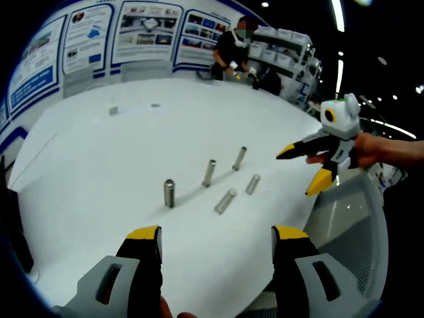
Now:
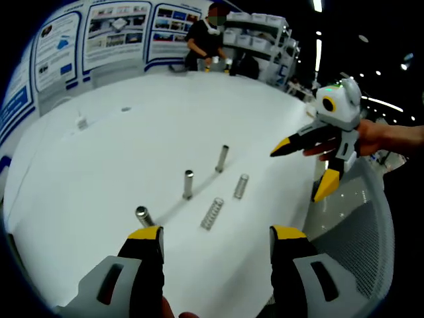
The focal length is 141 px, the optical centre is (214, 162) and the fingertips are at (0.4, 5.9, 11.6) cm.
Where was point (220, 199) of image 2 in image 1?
[234, 190]
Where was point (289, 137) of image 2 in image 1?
[294, 143]
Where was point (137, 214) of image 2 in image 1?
[165, 185]
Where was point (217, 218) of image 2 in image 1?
[229, 206]
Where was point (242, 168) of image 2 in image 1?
[255, 169]
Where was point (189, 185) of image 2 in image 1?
[210, 173]
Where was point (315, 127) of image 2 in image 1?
[318, 136]
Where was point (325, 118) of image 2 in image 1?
[326, 128]
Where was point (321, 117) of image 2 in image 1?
[324, 128]
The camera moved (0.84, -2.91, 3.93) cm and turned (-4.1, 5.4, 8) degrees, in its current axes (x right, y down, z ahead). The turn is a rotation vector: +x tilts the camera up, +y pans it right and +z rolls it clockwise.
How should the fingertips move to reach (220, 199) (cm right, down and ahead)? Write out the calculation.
Same point in image 1: (234, 190)
Lens distortion: small
With the camera's turn undone = (234, 190) rotated by (4.1, -5.4, -8) degrees = (223, 177)
Shift in y = 177 - 199 = -22 px
Pixels from centre = 177 - 162 = 15 px
Depth = (focal length * move down - pixels from centre * move ahead) / shift = (141 * (-2.91) - 15 * 3.93) / (-22) = (-410.31 - 58.95) / (-22) = -469.26 / (-22) = 21.3 cm
Right of the camera: about 1.0 cm
Down from the camera: about 5.8 cm
Offset = (right, down, depth) - fingertips = (1.0, 5.8, 21.3) - (0.4, 5.9, 11.6) = (0.6, -0.1, 9.7) cm
Is that point where the fingertips would close? no
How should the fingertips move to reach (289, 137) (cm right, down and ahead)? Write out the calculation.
Same point in image 1: (294, 143)
Lens distortion: too large to triangulate
Depth by eye: about 23.5 cm
Right of the camera: about 14.1 cm
Down from the camera: about -4.7 cm
Offset = (right, down, depth) - fingertips = (14.1, -4.7, 23.5) - (0.4, 5.9, 11.6) = (13.7, -10.6, 11.9) cm
Is that point where the fingertips would close? no
